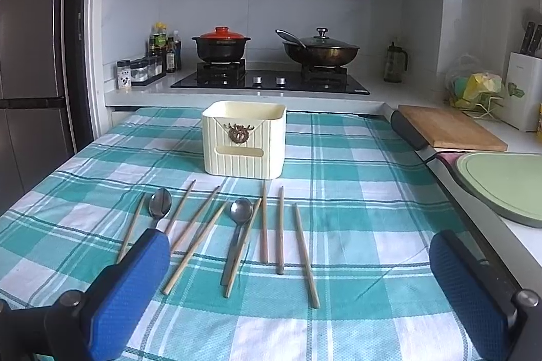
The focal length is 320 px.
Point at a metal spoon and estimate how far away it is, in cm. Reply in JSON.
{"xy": [240, 212], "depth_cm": 49.4}
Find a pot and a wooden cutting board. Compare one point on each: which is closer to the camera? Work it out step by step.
Pot: at (317, 52), depth ≈ 118.1 cm
Wooden cutting board: at (445, 126), depth ≈ 76.4 cm
Depths: 76.4 < 118.1
Closer: wooden cutting board
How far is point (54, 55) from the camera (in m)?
0.899
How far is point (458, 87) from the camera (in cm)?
100.2
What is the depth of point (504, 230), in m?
0.378
